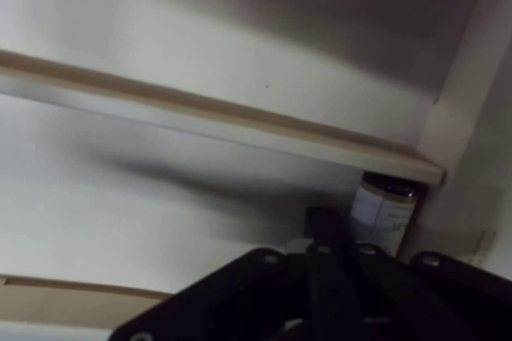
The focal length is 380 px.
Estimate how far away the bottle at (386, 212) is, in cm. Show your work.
Physical size ≈ 2.4 cm
Endpoints: (354, 199), (409, 221)
Size in pixels = sqrt((409 - 354)^2 + (221 - 199)^2) = 59 px
Distance from the camera = focal length * physical size / size in pixels = 380 * 2.4 / 59 = 15.5 cm
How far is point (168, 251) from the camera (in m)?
0.18
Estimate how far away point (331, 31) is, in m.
0.15
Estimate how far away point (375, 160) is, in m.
0.15
